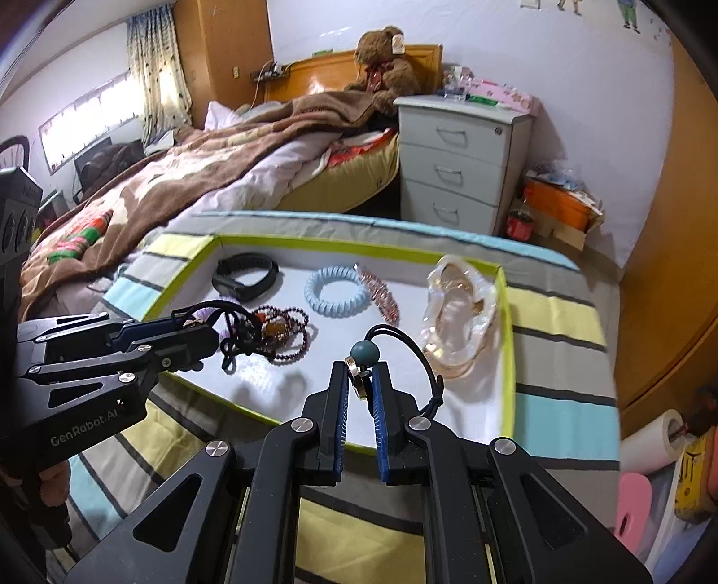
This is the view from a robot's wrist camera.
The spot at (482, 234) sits 877 mm from the camera.
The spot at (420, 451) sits 71 mm from the camera.
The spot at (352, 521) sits 116 mm from the camera.
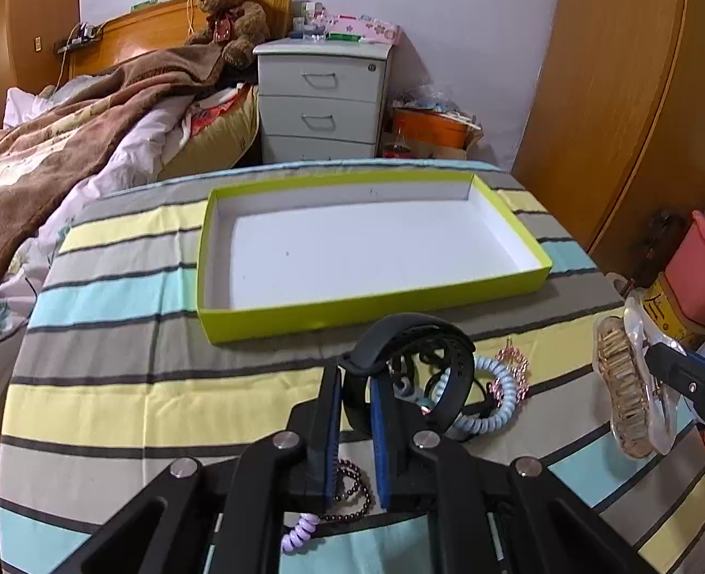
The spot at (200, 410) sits 179 mm from the camera.
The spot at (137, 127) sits 572 mm from the camera.
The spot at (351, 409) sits 122 mm from the camera.
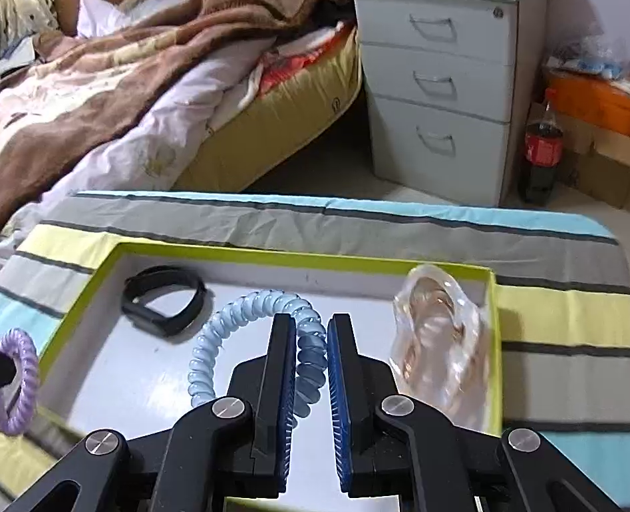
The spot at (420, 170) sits 1060 mm from the camera.
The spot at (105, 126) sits 714 mm from the camera.
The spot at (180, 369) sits 252 mm from the camera.
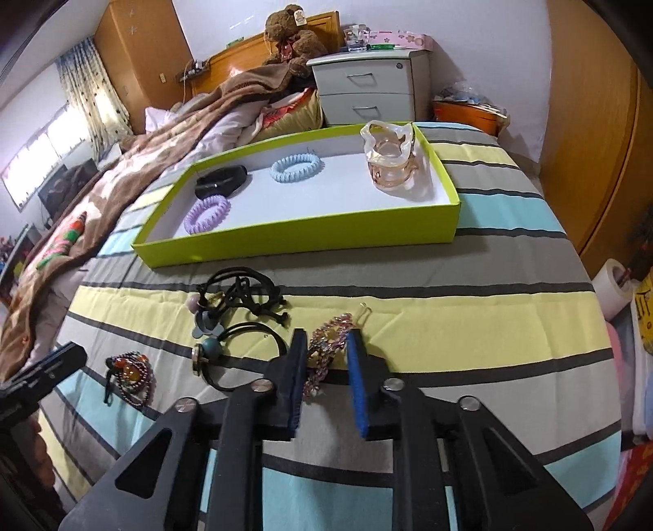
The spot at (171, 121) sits 1056 mm from the camera.
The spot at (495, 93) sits 752 mm from the camera.
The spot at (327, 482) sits 89 mm from the camera.
